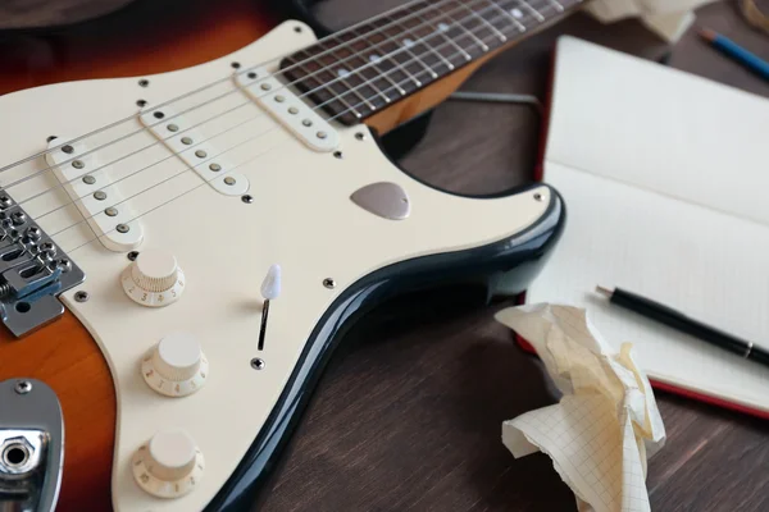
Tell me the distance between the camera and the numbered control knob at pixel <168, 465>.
48.2 centimeters.
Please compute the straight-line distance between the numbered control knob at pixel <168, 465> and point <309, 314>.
10.9 centimeters.
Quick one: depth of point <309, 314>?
56.1 centimeters.
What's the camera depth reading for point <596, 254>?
69.2 centimeters.
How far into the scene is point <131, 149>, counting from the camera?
60.0 centimeters.
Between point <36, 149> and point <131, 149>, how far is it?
4.5 centimeters.
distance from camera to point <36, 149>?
58.3 centimeters.
